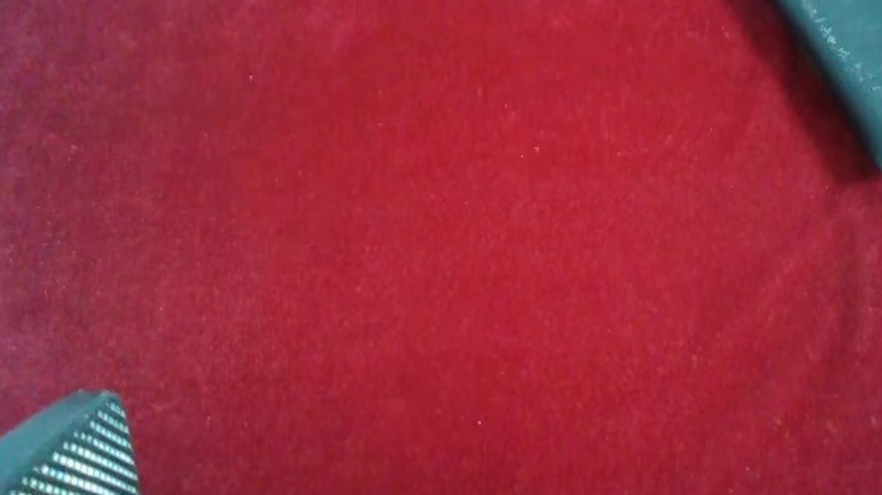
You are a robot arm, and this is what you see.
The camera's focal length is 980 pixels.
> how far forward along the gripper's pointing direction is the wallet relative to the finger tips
13.5 inches
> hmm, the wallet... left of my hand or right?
right
